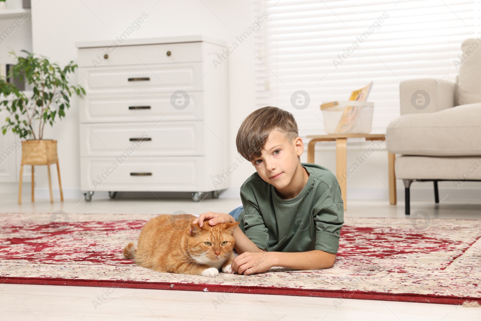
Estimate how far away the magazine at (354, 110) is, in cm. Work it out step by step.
Endpoints: (371, 81), (346, 132)
True size ≈ 34.2 cm
Size in the image = sqrt((371 - 346)^2 + (132 - 81)^2) = 57 px
Focal length ≈ 450 px
Distance = focal length * true size / size in the image = 450 * 34.2 / 57 = 270.0 cm
